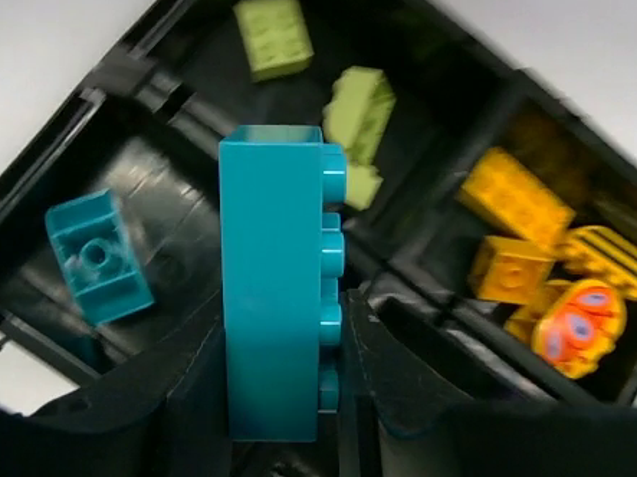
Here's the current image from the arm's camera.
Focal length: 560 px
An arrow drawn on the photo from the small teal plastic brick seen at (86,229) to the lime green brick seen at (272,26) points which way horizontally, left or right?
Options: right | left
right
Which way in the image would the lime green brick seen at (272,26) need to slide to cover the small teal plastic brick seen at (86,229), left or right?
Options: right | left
left
